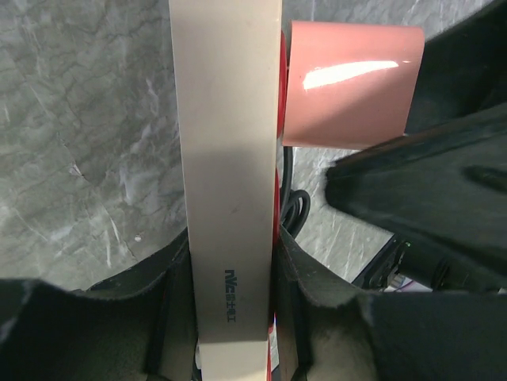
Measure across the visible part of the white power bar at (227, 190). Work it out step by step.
True span ≈ 2.7 cm
Endpoints: (185, 190), (274, 190)
Apparent span = 274 − 185 = 89 px
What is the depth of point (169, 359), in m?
0.082
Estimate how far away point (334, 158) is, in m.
0.306
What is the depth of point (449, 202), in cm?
7.4
